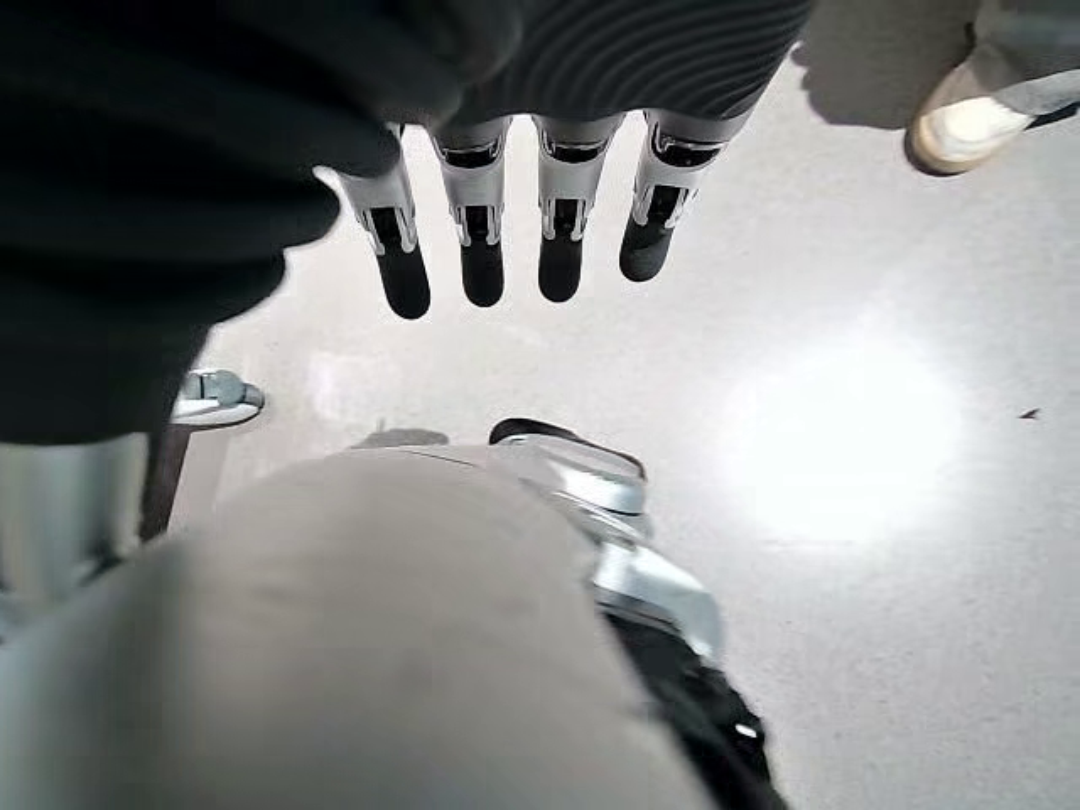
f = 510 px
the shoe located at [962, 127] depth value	52.5 cm
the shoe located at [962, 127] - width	8.8 cm
